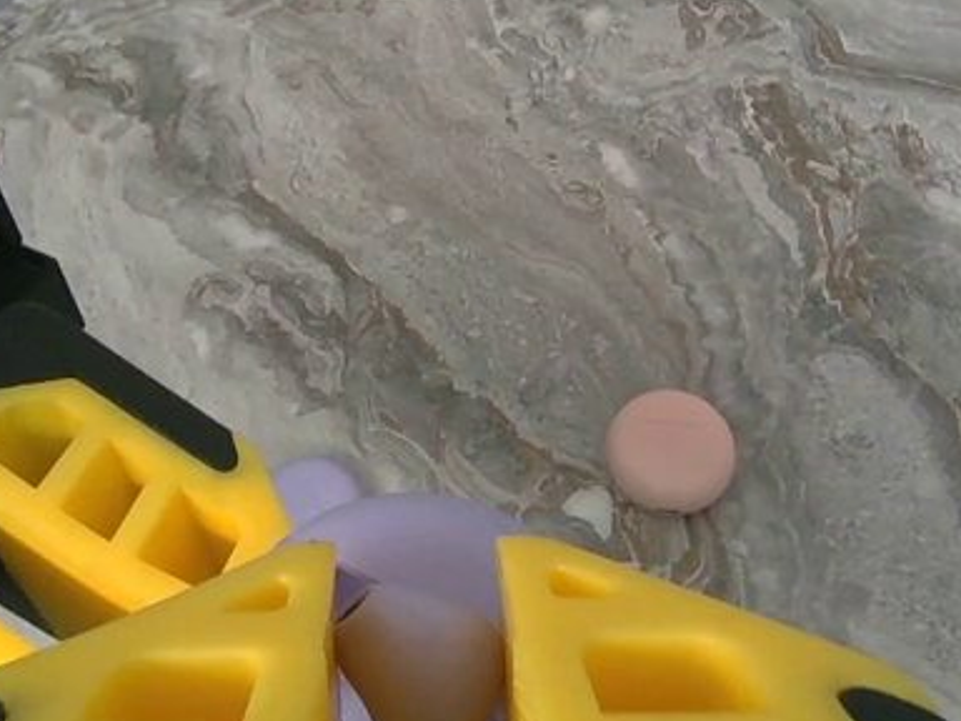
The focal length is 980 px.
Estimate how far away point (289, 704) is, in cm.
6.4
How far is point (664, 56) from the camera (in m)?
0.533
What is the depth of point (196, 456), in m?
0.119
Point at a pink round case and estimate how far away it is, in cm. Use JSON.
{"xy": [669, 446], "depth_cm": 37.8}
